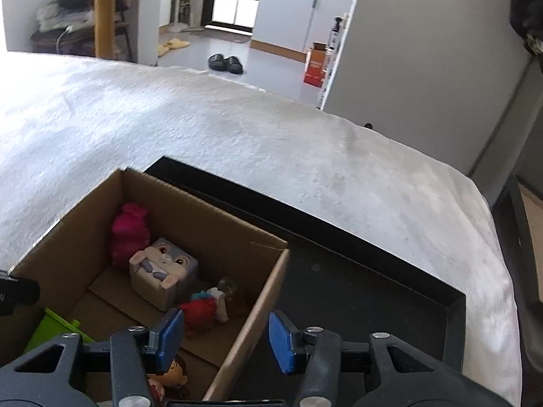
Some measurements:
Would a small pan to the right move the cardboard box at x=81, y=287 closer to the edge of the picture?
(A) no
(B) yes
(B)
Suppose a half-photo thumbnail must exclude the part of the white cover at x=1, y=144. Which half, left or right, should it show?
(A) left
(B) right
(B)
